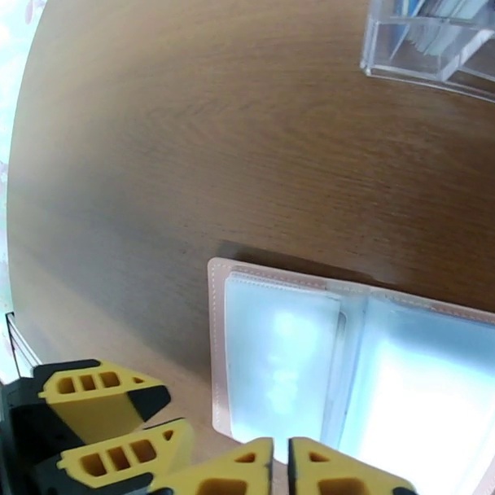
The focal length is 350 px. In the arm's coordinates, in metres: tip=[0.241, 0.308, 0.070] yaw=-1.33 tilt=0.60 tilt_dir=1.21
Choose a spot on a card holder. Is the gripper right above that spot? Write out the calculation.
Card holder: pixel (422, 387)
Spot straight below the gripper: (365, 366)
Offset right in the image ~ 0.025 m
Offset up in the image ~ -0.007 m
Image right, in the arm's axes = (cos(yaw), sin(yaw)) = (cos(-1.33), sin(-1.33)) = (0.238, -0.971)
Image up, in the arm's axes = (-sin(yaw), cos(yaw)) = (0.971, 0.238)
Move = offset right * image right + offset up * image up = 0.025 * (0.238, -0.971) + (-0.007) * (0.971, 0.238) = (-0.001, -0.026) m
New position = tip + move = (0.241, 0.308) + (-0.001, -0.026) = (0.240, 0.282) m
Distance to move = sqrt((-0.001)**2 + (-0.026)**2) = 0.026 m
Lined up (within 0.02 m)? 0.026 >= 0.02, so no
